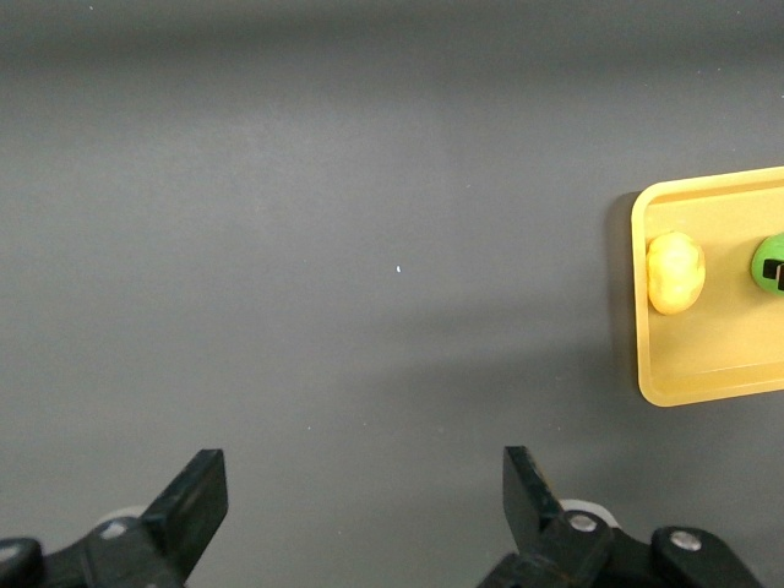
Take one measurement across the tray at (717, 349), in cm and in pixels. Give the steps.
Actual size ≈ 26.2 cm
Edges: (706, 177), (714, 398)
Size in the image = √((714 − 706)² + (398 − 177)²) = 221 px
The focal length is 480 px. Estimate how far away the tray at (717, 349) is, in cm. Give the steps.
Depth = focal length × actual size / size in the image = 480 × 26.2 / 221 = 56.9 cm
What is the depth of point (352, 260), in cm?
53.9
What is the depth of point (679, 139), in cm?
53.8
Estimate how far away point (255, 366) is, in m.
0.553
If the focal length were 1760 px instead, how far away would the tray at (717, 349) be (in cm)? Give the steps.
Depth = focal length × actual size / size in the image = 1760 × 26.2 / 221 = 208.7 cm
